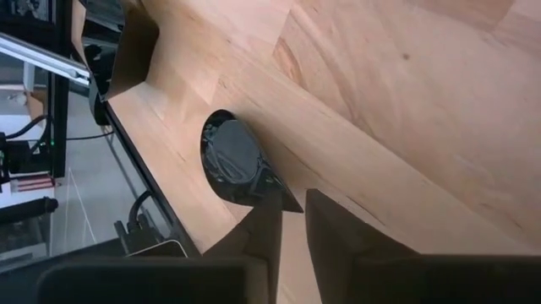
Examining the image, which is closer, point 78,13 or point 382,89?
point 382,89

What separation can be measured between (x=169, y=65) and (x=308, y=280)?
180 mm

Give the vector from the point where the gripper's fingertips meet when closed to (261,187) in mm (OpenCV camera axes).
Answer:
(-14, -2, 24)

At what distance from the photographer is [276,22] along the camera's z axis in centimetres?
13.5

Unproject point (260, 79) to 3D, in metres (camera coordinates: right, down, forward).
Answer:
(-0.004, -0.039, 0.145)

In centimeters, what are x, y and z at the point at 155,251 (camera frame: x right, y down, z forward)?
(-8.1, 7.0, 19.4)

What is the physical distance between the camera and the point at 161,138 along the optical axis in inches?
9.12

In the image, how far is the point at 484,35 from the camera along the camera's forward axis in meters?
0.080

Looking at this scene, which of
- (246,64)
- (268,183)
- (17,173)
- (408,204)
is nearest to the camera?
(408,204)

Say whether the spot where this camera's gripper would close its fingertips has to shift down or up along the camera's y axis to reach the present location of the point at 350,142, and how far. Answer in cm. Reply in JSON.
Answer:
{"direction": "up", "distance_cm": 2.3}

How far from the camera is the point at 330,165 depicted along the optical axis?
0.120 metres

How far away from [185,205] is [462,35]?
195 millimetres

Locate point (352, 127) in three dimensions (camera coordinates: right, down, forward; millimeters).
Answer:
(34, -10, 111)

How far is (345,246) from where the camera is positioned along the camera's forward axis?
0.212 feet

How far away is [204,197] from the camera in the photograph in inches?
7.60

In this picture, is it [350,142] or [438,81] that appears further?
[350,142]

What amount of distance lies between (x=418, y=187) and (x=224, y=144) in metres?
0.096

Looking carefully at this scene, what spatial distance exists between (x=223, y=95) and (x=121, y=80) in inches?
4.24

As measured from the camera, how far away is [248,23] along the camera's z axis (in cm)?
14.8

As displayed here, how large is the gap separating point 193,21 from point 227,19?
0.126 ft

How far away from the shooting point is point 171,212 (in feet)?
0.757

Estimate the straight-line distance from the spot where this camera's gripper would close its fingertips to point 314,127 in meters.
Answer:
0.035

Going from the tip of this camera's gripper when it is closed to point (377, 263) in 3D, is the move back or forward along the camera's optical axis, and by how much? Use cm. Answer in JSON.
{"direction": "back", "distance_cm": 5.5}

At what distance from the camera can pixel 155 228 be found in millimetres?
218

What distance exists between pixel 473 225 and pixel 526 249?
1.3cm

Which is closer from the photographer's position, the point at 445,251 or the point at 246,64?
the point at 445,251

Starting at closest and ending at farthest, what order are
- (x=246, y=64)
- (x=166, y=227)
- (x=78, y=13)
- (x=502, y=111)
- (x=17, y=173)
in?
(x=502, y=111), (x=246, y=64), (x=166, y=227), (x=78, y=13), (x=17, y=173)
